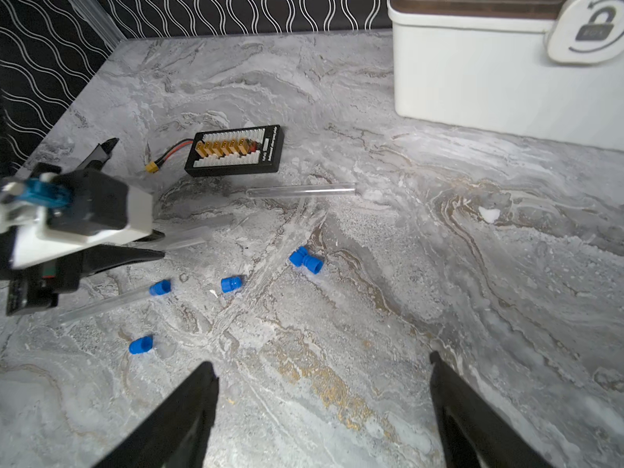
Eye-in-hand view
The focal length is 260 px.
Distance and direction, both horizontal and vertical, from the gripper's aim to the black connector board @ (233, 151)? Use cm.
Answer:
left by 14.1 / up by 1.1
Could you tell me how far to the left or right the capped tube @ (106, 305) is from the fingers? Use cm.
Answer:
left by 29.0
If we only count the gripper's forward direction, how far is the capped tube @ (106, 305) from the fingertips? Use cm. Number only.
Answer:
19.9
Robot self-check: advance 57 cm in gripper direction; still short of the black connector board @ (233, 151)?
Answer:
no
How far does the hand need to go straight ahead to be even with the single stopper @ (232, 283)? Use cm. Number only.
Answer:
18.5
